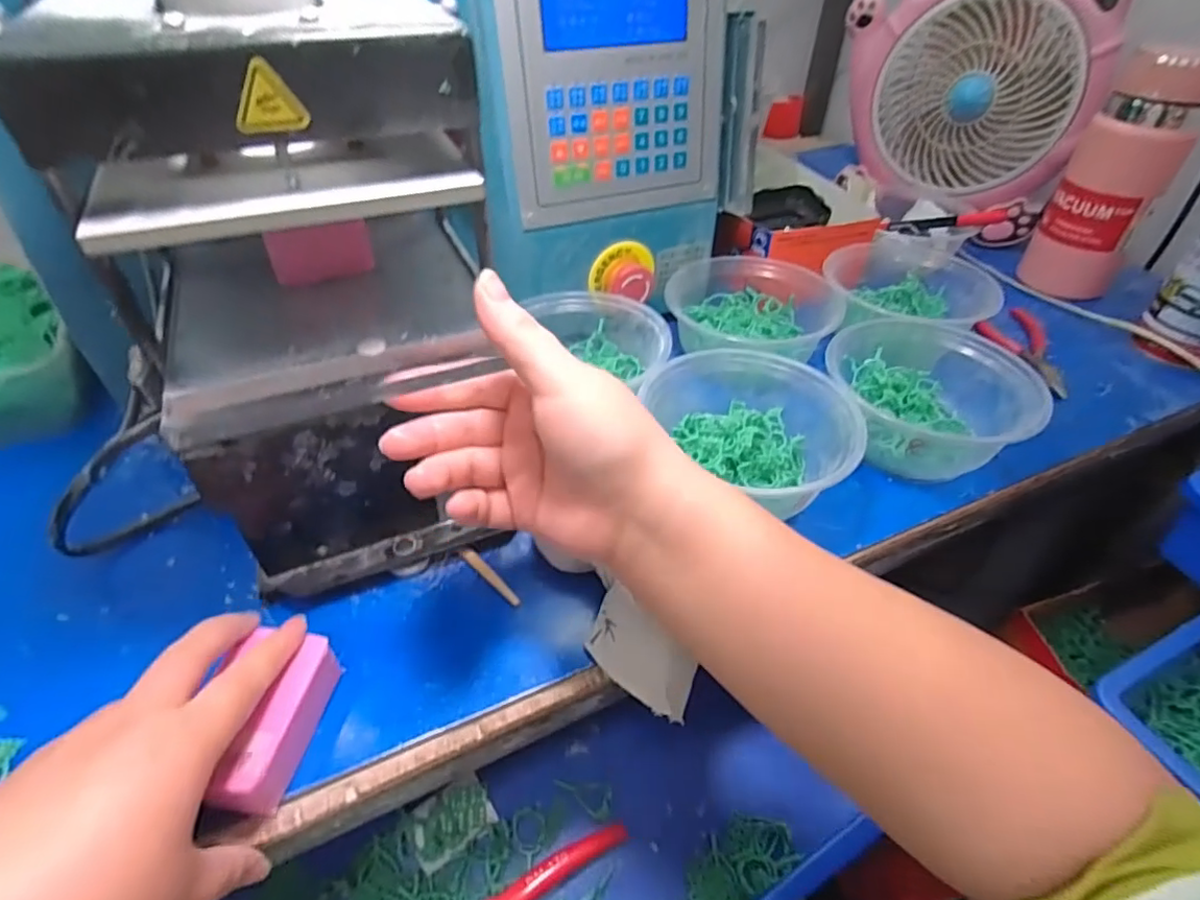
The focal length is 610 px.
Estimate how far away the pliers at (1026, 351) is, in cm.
52.4
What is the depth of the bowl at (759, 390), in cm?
40.3
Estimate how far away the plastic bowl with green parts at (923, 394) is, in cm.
43.8
